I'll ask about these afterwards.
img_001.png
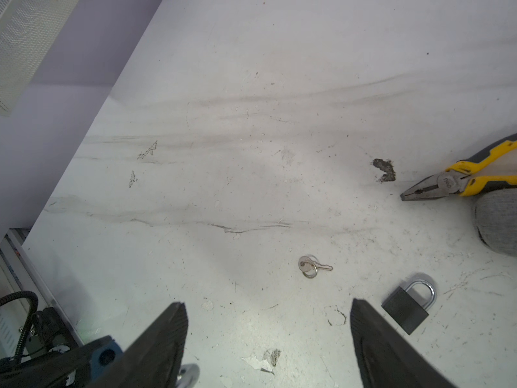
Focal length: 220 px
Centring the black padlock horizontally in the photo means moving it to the left.
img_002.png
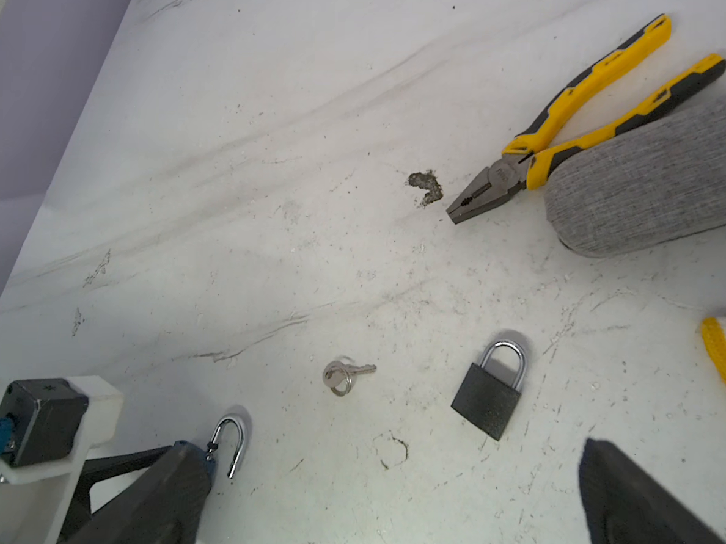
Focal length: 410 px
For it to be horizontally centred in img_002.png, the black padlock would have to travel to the left.
